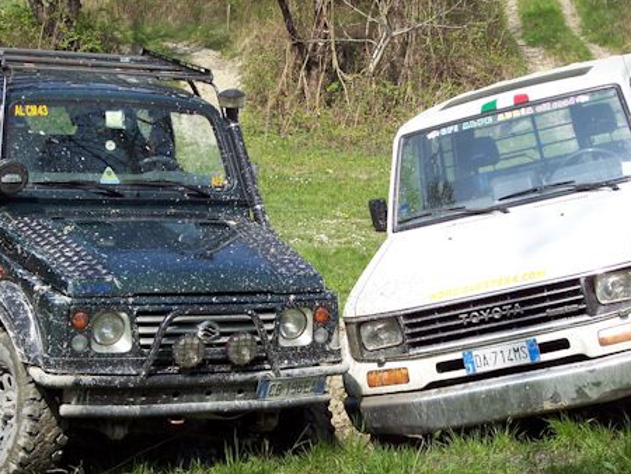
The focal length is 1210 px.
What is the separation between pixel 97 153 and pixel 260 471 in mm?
2192

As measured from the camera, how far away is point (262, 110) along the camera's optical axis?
87.9ft

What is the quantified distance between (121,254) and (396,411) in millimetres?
1606

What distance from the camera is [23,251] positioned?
6.14 metres

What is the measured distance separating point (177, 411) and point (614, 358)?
2107 millimetres

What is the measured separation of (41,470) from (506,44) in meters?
28.7

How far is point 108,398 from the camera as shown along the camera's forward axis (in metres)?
5.62

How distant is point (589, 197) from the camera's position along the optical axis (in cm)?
692

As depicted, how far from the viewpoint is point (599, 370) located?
5.81m

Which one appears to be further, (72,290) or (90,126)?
(90,126)

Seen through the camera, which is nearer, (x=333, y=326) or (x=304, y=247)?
(x=333, y=326)

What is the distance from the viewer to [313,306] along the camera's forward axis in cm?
608

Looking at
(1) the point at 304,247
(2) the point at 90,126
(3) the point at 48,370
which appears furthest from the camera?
(1) the point at 304,247

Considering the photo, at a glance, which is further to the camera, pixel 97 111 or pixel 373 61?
pixel 373 61

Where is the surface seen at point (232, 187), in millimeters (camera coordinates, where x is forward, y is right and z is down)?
(7279, -502, -299)

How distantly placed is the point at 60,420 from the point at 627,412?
3.13 m

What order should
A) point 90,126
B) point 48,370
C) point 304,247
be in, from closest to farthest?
1. point 48,370
2. point 90,126
3. point 304,247

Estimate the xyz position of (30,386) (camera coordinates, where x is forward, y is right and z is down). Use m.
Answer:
(5.69, -1.34, 0.70)

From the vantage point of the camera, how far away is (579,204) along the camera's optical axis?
6.84m

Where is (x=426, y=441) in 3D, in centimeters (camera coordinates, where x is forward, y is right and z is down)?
(643, 59, 108)

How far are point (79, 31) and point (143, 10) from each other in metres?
6.83

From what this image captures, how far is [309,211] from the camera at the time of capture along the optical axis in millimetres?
16890

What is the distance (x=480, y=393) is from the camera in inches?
235
